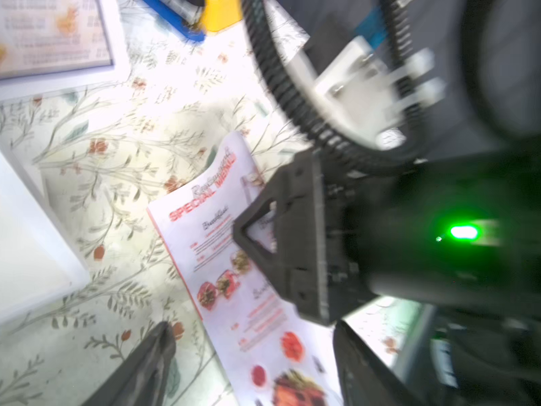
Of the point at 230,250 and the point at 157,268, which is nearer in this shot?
the point at 157,268

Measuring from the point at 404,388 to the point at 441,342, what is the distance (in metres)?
0.237

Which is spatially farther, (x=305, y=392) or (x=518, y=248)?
(x=305, y=392)

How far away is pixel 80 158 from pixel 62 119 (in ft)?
0.138

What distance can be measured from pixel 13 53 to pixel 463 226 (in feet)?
0.999

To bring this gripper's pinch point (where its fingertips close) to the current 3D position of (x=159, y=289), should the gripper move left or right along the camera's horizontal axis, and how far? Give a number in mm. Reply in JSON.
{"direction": "left", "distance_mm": 78}

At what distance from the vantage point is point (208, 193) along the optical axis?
218 mm

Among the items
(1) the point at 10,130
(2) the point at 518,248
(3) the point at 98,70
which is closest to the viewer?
(2) the point at 518,248

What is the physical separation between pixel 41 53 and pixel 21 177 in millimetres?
176

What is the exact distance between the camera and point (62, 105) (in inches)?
7.65

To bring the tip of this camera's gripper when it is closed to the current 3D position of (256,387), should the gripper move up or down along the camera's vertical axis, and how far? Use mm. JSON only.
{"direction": "down", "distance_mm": 78}

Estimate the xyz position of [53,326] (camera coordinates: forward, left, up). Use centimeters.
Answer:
(13.5, 14.1, -7.5)

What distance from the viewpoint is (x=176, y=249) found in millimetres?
186

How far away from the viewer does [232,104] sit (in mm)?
287

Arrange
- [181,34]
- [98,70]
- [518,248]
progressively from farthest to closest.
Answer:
1. [181,34]
2. [98,70]
3. [518,248]

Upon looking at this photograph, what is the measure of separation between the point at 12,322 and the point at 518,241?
9.78 inches

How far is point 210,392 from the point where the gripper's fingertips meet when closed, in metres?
0.103

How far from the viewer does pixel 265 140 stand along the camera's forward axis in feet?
0.928

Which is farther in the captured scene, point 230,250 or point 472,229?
point 230,250

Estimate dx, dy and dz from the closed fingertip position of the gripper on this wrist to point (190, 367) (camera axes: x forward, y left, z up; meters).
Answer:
(0.063, 0.049, -0.060)

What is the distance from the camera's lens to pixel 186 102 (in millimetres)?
257

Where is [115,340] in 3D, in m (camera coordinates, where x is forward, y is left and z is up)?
(0.146, 0.106, -0.088)

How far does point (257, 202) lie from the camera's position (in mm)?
144

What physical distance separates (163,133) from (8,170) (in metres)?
0.166

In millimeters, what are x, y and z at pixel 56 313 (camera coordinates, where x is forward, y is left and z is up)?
(138, 142, -68)

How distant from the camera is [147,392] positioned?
7.6 centimetres

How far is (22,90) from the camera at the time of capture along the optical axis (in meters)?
0.179
